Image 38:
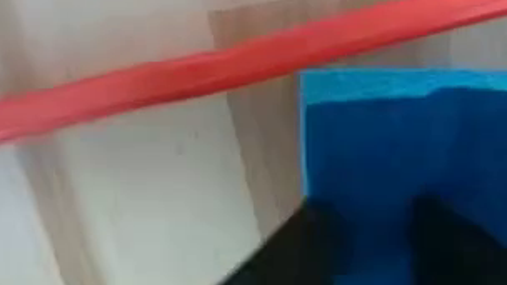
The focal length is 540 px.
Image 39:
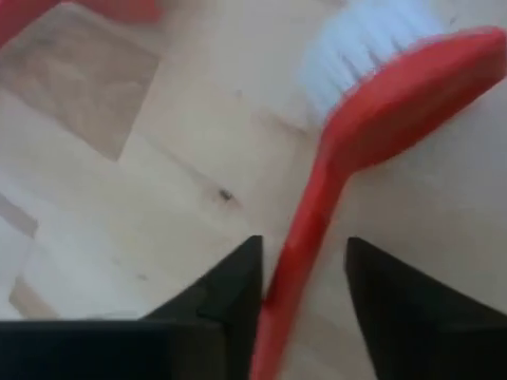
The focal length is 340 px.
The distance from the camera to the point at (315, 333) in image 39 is 11.8 cm.
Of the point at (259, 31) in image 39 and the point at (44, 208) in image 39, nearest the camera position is the point at (259, 31) in image 39.
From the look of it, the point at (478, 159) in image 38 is 9.6 cm from the camera.
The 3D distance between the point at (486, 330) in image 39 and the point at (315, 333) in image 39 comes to 8.0 cm.
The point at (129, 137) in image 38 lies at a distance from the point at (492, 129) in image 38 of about 6.9 cm.
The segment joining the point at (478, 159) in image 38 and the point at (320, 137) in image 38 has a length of 2.9 cm.
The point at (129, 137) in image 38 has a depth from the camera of 10.8 cm.
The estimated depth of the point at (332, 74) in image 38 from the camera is 9.8 cm.
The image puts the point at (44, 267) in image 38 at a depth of 12.3 cm.
